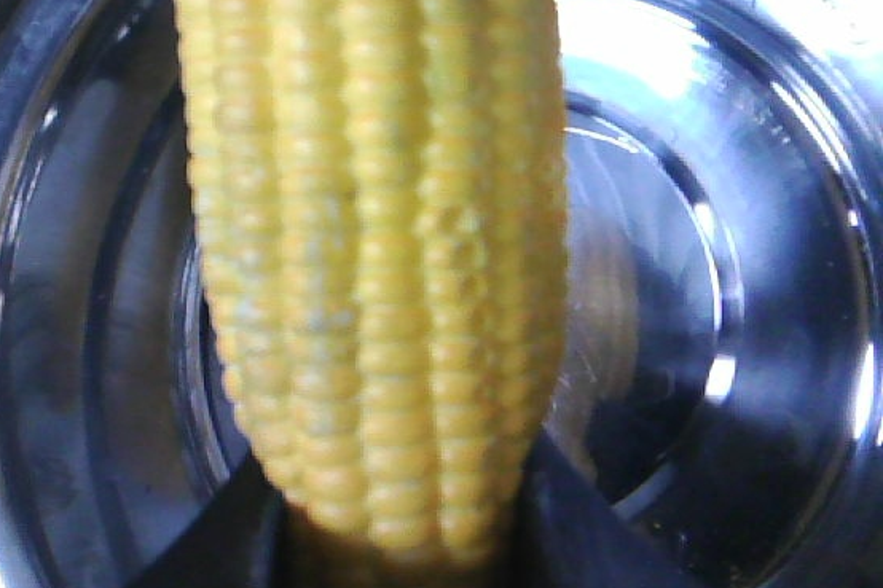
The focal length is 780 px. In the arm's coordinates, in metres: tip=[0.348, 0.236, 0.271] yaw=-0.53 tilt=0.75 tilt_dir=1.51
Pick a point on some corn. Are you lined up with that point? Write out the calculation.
Corn: at (373, 206)
Where the gripper would land if it went straight down: (383, 462)
Error right in the picture ≈ 0.020 m
Error up in the picture ≈ 0.021 m
Picture right, in the arm's axes = (cos(yaw), sin(yaw)) = (cos(-0.53), sin(-0.53)) = (0.863, -0.506)
Picture up, in the arm's axes = (-sin(yaw), cos(yaw)) = (0.506, 0.863)
Move = error right × picture right + error up × picture up = 0.020 × (0.863, -0.506) + 0.021 × (0.506, 0.863) = (0.028, 0.008) m
Goal = tip + move = (0.348, 0.236) + (0.028, 0.008) = (0.376, 0.244) m
Distance to move = √(0.028² + 0.008²) = 0.029 m
Lined up (within 0.02 m)? 0.029 ≥ 0.02, so no
